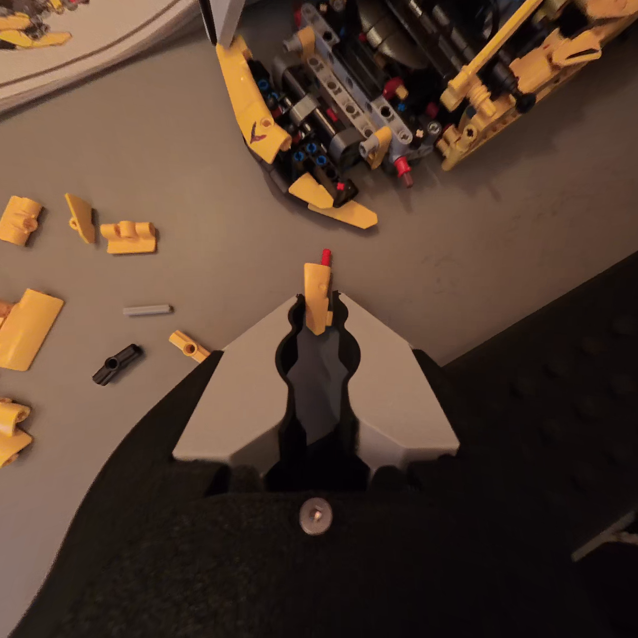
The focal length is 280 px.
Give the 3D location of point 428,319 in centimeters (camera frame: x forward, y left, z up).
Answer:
(16.1, -6.4, 0.0)

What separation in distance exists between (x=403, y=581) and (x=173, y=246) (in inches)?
6.60

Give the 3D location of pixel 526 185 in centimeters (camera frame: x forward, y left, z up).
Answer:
(17.2, -12.9, 8.3)

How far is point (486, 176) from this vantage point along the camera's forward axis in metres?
0.17

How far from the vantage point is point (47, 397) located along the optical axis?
0.14 meters

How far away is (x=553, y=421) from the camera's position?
0.447ft

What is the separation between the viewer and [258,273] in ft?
0.52

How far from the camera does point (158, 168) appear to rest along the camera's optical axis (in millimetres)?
159

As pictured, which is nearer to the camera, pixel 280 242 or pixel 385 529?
pixel 385 529

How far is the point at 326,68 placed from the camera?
0.467ft

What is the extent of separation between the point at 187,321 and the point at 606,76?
0.30 meters

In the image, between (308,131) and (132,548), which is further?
(308,131)

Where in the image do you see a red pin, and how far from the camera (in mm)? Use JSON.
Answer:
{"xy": [326, 257], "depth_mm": 154}

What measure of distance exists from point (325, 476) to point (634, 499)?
0.15m

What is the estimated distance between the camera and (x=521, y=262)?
16.7 cm

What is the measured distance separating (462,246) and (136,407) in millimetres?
204

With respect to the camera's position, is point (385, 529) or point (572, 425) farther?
point (572, 425)

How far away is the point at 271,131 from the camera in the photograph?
0.430ft
